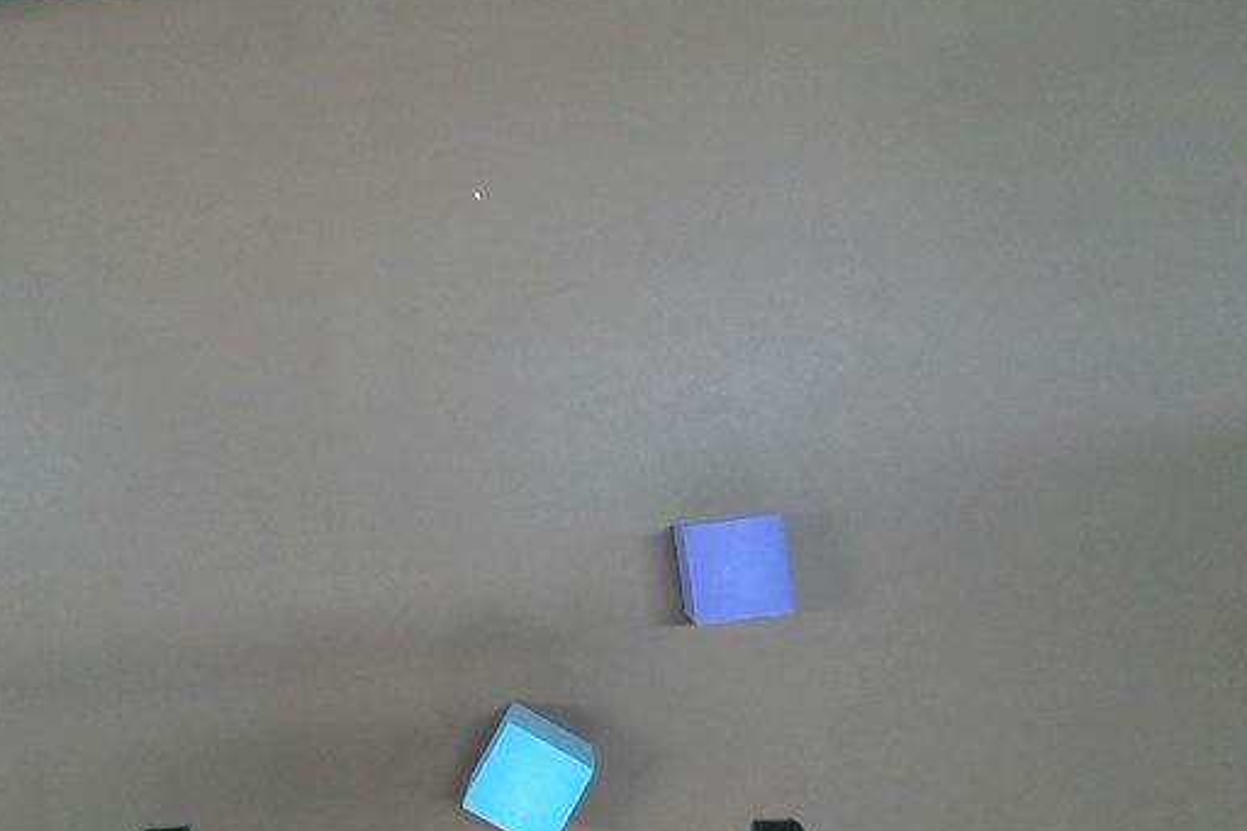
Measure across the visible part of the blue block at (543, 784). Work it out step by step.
Physical size: about 6.1 cm
Edge pixels: (486, 753), (576, 803)
Apparent size = sqrt((576 - 486)^2 + (803 - 753)^2) = 103 px
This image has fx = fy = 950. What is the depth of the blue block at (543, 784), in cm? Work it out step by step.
Distance from the camera = focal length * physical size / apparent size = 950 * 6.1 / 103 = 56.3 cm
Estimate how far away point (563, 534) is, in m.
0.62
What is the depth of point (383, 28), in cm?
62.8
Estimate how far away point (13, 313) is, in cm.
63.6
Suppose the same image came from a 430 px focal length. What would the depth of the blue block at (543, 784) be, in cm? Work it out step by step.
Distance from the camera = focal length * physical size / apparent size = 430 * 6.1 / 103 = 25.5 cm
